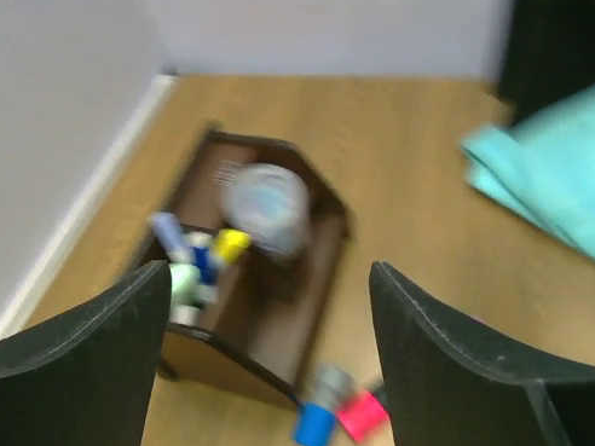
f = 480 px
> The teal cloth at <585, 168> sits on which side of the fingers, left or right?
The teal cloth at <585, 168>? right.
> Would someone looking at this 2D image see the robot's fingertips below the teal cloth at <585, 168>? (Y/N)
Y.
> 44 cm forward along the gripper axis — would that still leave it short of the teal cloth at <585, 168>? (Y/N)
N
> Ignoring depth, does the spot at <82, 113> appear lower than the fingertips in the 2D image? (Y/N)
N.
